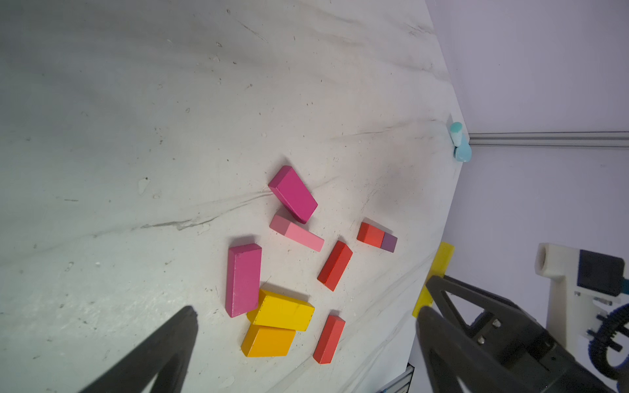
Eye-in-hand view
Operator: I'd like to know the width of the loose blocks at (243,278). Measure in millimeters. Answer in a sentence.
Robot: From the image, the width of the loose blocks at (243,278) is estimated at 31 mm.
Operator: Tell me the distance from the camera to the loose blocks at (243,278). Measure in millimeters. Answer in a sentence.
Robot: Looking through the camera, the loose blocks at (243,278) are about 209 mm away.
